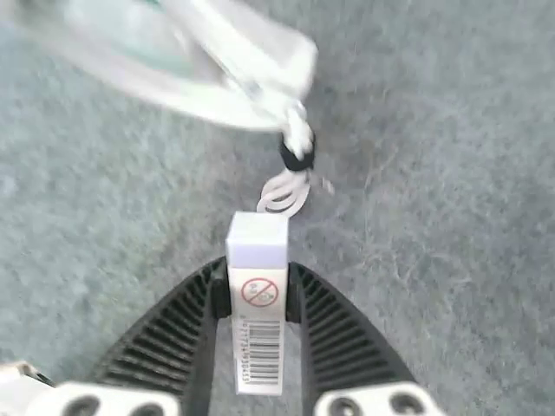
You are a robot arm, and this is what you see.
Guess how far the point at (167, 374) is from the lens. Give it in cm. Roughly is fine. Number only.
8
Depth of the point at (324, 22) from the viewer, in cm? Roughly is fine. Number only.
35
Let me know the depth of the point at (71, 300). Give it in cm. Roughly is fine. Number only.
30
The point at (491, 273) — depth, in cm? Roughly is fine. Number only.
31
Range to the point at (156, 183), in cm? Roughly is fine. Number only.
32
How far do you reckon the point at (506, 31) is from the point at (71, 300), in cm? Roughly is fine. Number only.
43
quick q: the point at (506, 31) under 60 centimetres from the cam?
yep
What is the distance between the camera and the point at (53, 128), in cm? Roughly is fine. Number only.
33
